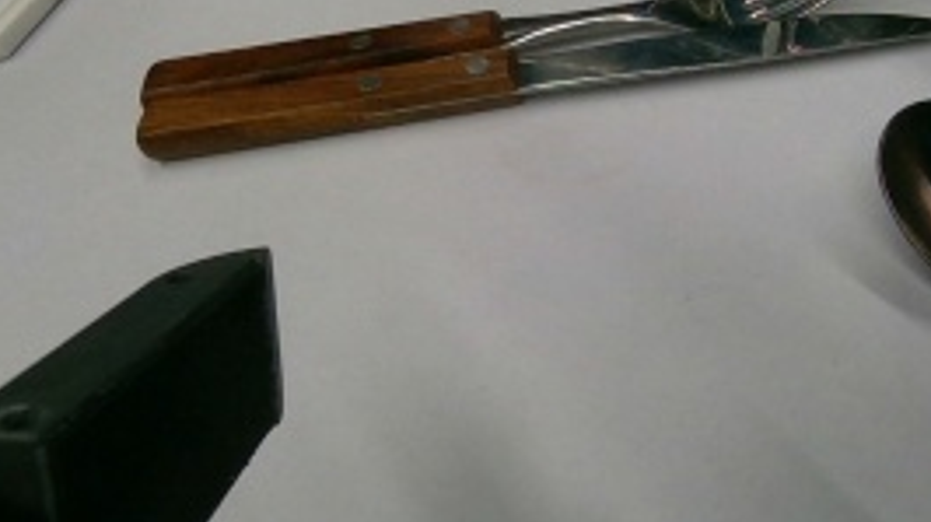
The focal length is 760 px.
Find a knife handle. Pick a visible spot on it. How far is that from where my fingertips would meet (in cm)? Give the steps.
Where the fingertips would meet: at (622, 261), depth ≈ 11.2 cm
Knife handle: at (320, 103), depth ≈ 19.0 cm
Forward = object depth - fingertip depth = 19.0 - 11.2 = 7.8 cm
Right of the fingertips ≈ -6.9 cm
Down from the fingertips ≈ -3.5 cm
Total distance = √(forward² + right² + down²) = √(7.8² + (-6.9)² + (-3.5)²) = 11.0 cm
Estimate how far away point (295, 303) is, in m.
0.16
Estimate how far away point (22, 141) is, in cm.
21.1
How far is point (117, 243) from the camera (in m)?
0.18
